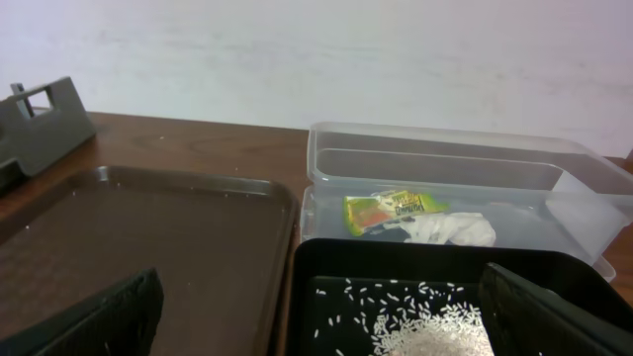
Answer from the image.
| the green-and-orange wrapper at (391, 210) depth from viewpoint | 35.3 cm |
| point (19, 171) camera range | 41.4 cm |
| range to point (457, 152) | 39.5 cm |
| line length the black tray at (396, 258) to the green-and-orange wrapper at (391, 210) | 6.5 cm |
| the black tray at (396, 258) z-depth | 30.3 cm |
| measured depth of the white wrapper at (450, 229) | 33.9 cm |
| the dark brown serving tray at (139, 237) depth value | 34.2 cm |
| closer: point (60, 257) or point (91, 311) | Point (91, 311) |
